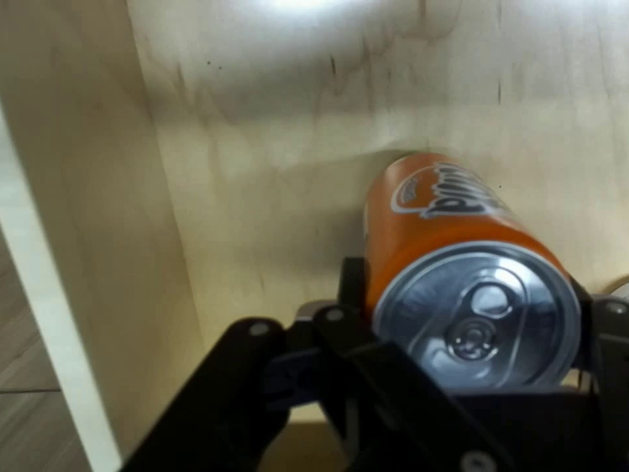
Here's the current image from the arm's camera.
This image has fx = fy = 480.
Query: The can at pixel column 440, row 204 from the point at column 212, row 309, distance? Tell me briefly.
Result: Close to 0.164 m.
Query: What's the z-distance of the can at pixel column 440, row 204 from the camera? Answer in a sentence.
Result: The camera is 0.147 m from the can at pixel column 440, row 204.
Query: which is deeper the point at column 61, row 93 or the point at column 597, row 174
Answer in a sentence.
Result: The farther one is the point at column 597, row 174.
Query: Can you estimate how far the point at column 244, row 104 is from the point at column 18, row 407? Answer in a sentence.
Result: I'd say 0.278 m.
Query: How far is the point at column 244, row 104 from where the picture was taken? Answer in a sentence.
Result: It's about 0.224 m away.
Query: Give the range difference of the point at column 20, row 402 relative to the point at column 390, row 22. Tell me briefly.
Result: Around 0.156 m deeper.
